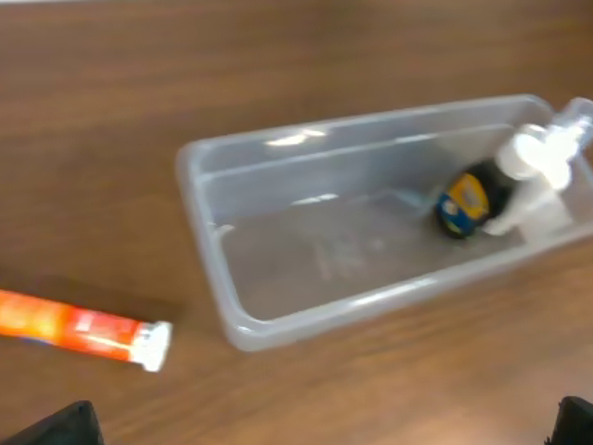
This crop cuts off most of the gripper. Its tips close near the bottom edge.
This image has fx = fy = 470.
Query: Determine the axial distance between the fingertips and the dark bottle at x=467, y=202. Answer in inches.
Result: roughly 12.4 inches
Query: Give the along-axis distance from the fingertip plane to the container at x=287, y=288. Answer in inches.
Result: roughly 10.3 inches
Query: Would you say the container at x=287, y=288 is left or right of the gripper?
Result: left
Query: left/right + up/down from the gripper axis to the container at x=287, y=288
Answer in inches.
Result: left 1.4 inches, then down 4.6 inches
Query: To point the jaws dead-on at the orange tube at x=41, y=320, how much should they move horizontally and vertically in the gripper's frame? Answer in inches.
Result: left 7.4 inches, then down 3.8 inches
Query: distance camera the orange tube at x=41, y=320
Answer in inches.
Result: roughly 11.8 inches
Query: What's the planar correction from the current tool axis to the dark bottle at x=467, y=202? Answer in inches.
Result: right 4.6 inches, then down 2.4 inches
